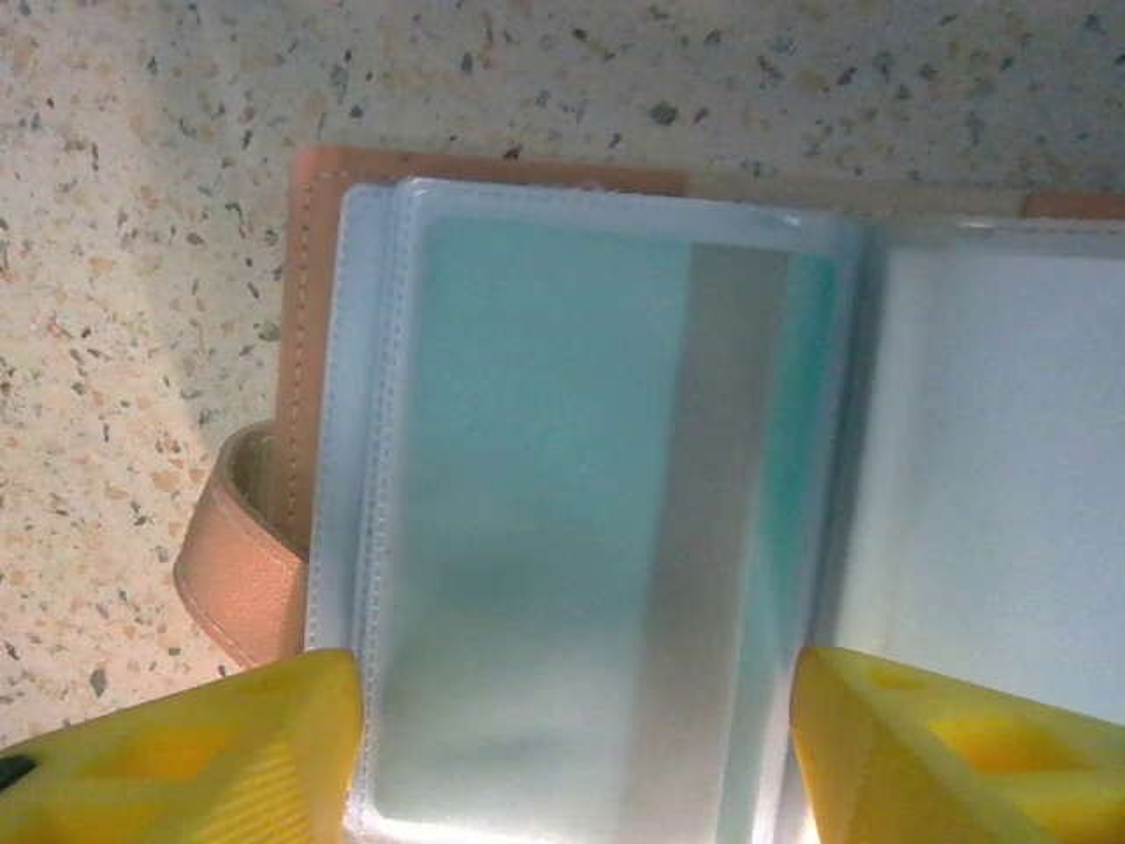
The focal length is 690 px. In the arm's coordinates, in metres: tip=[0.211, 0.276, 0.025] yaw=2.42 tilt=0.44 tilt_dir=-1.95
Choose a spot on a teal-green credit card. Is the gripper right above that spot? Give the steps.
Teal-green credit card: pixel (563, 477)
Spot straight below the gripper: (576, 682)
Offset right in the picture ≈ -0.001 m
Offset up in the picture ≈ 0.028 m
Picture right, in the arm's axes = (cos(yaw), sin(yaw)) = (cos(2.42), sin(2.42)) = (-0.751, 0.661)
Picture up, in the arm's axes = (-sin(yaw), cos(yaw)) = (-0.661, -0.751)
Move = offset right * picture right + offset up * picture up = -0.001 * (-0.751, 0.661) + 0.028 * (-0.661, -0.751) = (-0.018, -0.022) m
Goal = tip + move = (0.211, 0.276) + (-0.018, -0.022) = (0.193, 0.254) m
Length of the move = sqrt((-0.018)^2 + (-0.022)^2) = 0.028 m
Lined up (within 0.02 m)? 0.028 >= 0.02, so no
